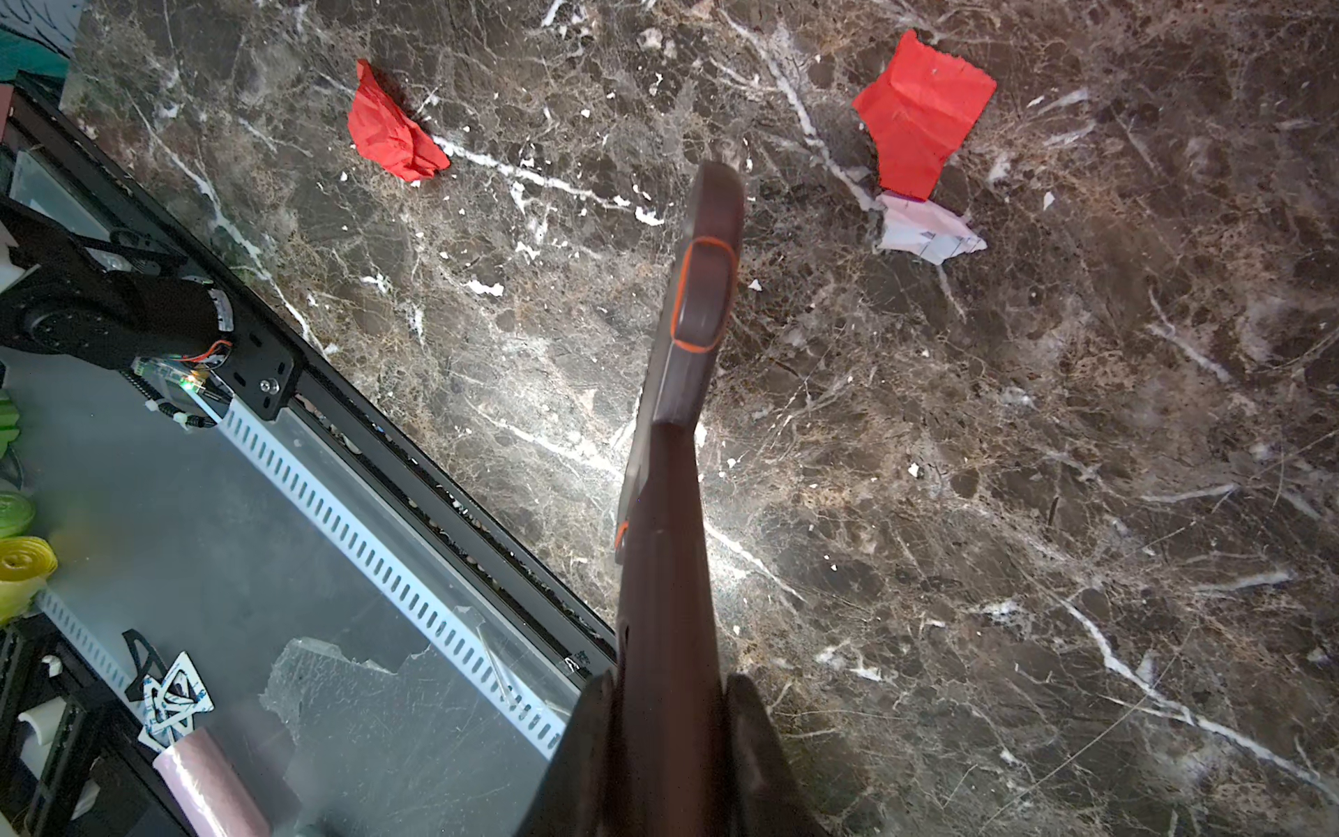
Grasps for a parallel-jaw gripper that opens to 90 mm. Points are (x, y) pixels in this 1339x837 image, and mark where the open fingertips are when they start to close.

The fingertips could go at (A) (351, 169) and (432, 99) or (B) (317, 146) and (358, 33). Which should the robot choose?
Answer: A

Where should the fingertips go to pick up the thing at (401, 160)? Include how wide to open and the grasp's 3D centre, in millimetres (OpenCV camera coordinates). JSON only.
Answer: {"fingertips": [[365, 175], [414, 100]], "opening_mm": 68, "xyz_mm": [-210, -212, 359]}

